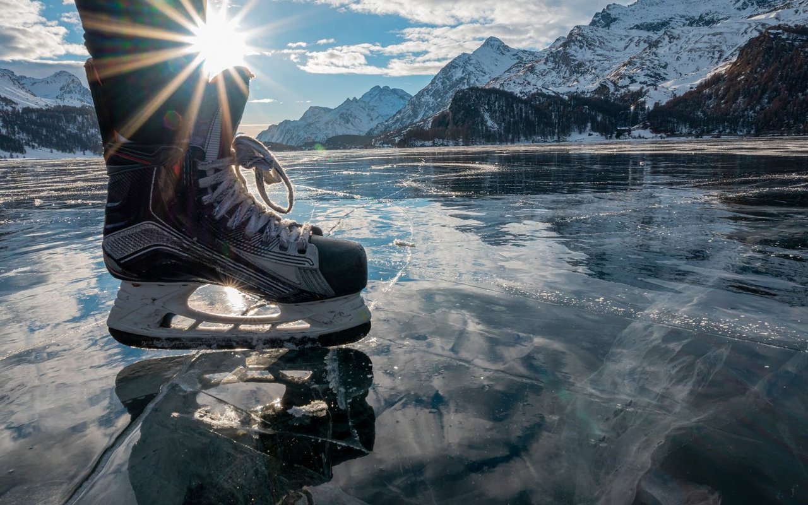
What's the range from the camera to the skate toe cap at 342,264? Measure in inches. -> 22.0 in
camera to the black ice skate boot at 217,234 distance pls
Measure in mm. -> 561 mm
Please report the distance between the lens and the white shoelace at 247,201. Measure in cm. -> 59.4 cm
